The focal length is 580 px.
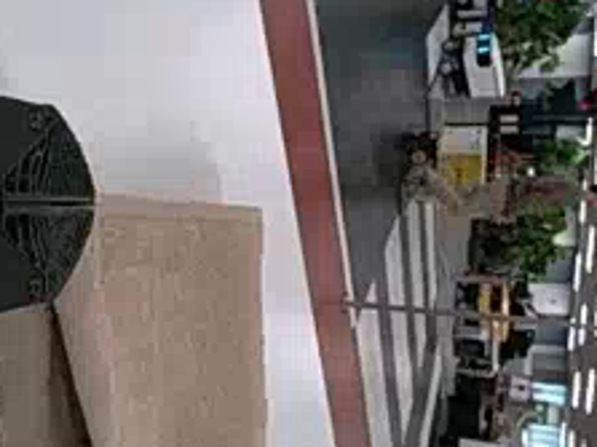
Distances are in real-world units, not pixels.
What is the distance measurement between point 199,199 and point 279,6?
2.565m

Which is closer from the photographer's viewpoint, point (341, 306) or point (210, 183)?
point (210, 183)

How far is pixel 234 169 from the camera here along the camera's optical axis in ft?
1.344

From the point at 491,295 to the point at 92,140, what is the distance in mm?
8664

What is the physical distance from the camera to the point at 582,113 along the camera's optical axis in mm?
6168

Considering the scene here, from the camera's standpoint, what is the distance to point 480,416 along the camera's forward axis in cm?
860.6

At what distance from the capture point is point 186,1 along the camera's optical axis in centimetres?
34.2

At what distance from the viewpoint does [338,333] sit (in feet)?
12.283

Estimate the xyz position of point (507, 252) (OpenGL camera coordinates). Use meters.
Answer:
(3.614, -0.501, -10.130)

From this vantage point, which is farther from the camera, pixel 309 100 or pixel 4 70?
pixel 309 100

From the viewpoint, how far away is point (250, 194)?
436 mm

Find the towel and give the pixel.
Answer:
(180, 354)

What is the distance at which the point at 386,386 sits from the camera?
4928 millimetres

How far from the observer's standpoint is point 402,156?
5308mm

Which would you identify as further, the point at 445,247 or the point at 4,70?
the point at 445,247

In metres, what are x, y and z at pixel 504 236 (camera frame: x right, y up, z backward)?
(3.611, -0.225, -10.245)

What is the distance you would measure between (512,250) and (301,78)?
814.2 centimetres

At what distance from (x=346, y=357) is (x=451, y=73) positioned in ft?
15.321
